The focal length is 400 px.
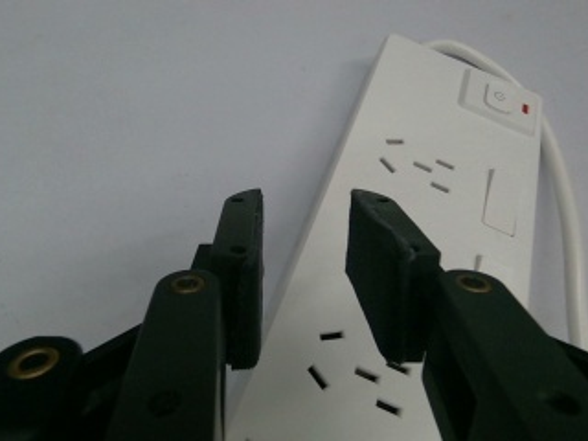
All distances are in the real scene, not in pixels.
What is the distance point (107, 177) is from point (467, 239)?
14.8 cm

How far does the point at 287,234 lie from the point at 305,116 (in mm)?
67

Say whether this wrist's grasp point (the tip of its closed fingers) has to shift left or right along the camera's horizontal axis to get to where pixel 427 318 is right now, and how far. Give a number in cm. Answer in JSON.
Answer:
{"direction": "right", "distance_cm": 2.1}

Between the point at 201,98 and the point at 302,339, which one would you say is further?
the point at 201,98

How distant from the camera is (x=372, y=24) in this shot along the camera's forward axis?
24.5 cm

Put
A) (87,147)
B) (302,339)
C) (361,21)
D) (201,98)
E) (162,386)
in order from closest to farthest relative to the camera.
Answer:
1. (162,386)
2. (302,339)
3. (87,147)
4. (201,98)
5. (361,21)

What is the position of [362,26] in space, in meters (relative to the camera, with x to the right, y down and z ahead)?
(0.042, -0.118, 0.243)

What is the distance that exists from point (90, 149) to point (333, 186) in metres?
0.106

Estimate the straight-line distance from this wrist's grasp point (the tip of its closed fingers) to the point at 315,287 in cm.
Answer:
3.1

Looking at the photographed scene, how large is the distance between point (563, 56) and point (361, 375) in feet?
0.869

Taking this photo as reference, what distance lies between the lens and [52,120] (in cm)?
17.2

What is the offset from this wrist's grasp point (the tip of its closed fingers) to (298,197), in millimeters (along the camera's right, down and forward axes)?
(-4, -12, 68)

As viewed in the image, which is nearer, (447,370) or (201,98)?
(447,370)

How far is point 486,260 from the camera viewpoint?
0.153m

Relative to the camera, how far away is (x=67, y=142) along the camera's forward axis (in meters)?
0.169

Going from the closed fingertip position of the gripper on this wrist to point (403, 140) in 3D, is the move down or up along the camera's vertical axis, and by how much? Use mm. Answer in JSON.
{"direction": "up", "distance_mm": 37}

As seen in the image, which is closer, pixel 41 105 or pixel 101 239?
pixel 101 239

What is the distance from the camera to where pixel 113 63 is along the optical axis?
0.632ft

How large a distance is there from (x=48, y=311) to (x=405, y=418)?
0.125m

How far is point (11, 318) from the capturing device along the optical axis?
13.4cm

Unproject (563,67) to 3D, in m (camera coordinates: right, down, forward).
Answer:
(0.174, -0.099, 0.263)

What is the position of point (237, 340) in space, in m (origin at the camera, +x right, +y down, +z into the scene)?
(-0.012, 0.025, 0.081)

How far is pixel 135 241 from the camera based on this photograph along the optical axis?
0.510ft

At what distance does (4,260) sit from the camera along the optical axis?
0.142 m

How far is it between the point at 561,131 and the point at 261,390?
22.5cm

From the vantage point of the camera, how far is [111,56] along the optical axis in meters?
0.194

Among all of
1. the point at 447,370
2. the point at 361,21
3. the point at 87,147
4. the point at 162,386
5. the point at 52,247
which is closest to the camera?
the point at 162,386
